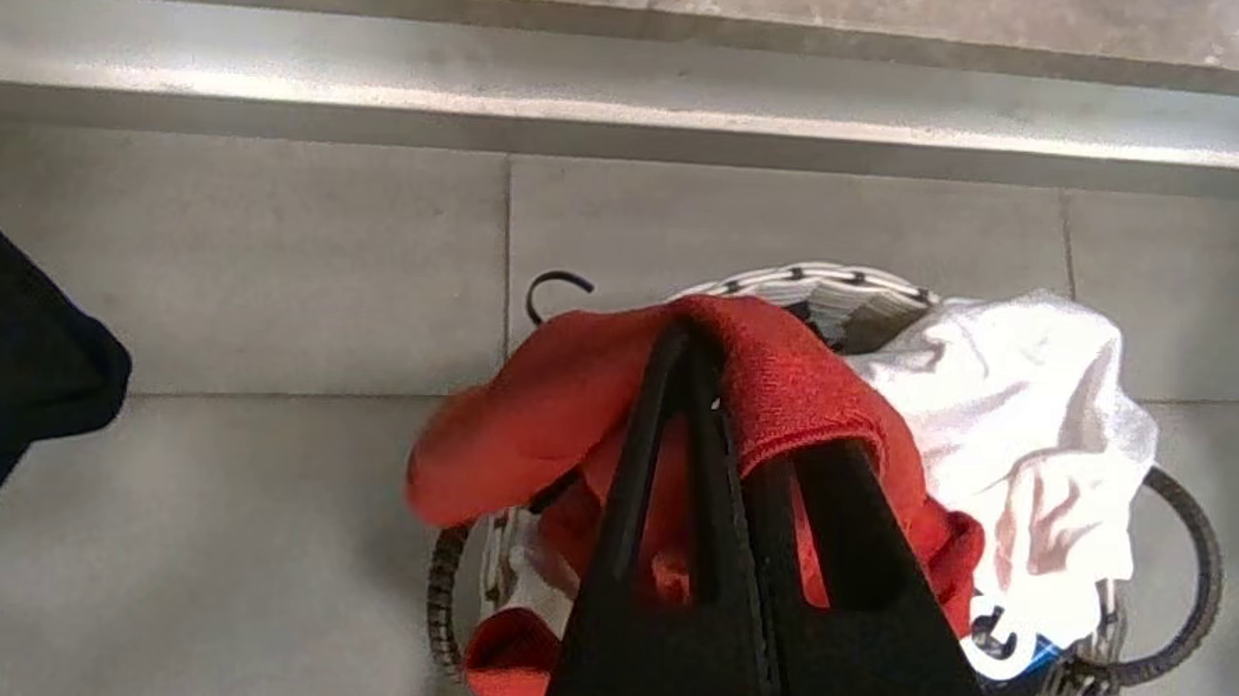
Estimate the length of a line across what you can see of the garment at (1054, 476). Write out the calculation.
Actual size ≈ 18.1 cm
Opposite edges: (957, 300), (1110, 578)
Apparent size = √((1110 − 957)² + (578 − 300)²) = 317 px
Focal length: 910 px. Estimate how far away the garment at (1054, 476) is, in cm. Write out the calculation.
Distance from the camera = focal length × actual size ÷ apparent size = 910 × 18.1 ÷ 317 = 52.0 cm
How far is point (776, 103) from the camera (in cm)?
83.0
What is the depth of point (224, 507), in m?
0.795
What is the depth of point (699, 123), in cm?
85.5
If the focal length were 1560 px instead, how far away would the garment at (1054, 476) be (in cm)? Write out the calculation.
Distance from the camera = focal length × actual size ÷ apparent size = 1560 × 18.1 ÷ 317 = 89.1 cm
